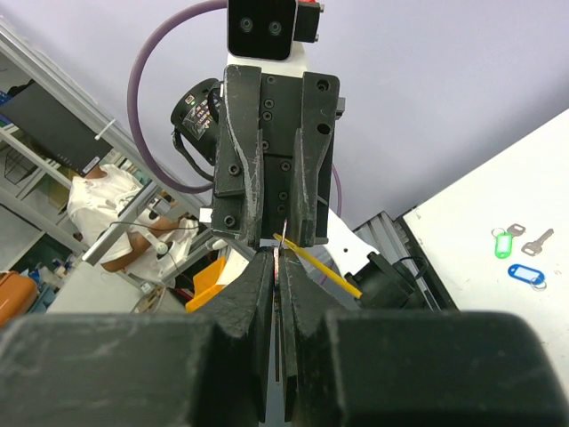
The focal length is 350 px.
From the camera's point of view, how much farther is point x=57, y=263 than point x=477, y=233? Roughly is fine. 208 cm
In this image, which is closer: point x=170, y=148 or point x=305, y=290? point x=305, y=290
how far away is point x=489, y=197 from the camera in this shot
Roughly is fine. 63 cm
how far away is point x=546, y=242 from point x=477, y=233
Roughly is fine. 10 cm
